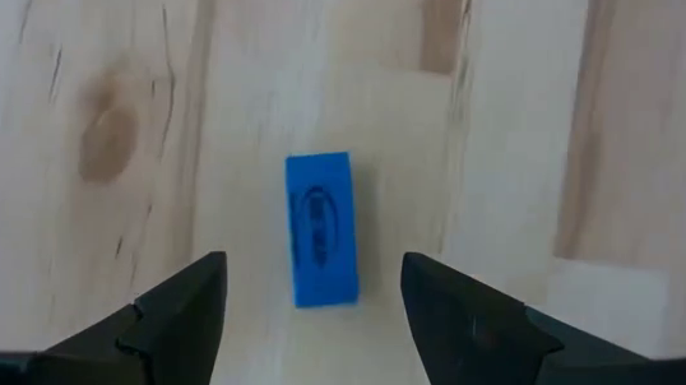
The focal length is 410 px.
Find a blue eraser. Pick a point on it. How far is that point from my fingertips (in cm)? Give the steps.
Where the fingertips would meet: pixel (322, 273), depth ≈ 11.0 cm
Blue eraser: pixel (320, 182), depth ≈ 13.5 cm
Ahead = object depth − fingertip depth = 13.5 − 11.0 = 2.5 cm
Right of the fingertips ≈ 0.2 cm
Down from the fingertips ≈ -2.5 cm
Total distance = √(ahead² + right² + down²) = √(2.5² + 0.2² + (-2.5)²) = 3.5 cm
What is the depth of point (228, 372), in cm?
14.2
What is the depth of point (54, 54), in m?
0.138
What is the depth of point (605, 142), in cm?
14.8
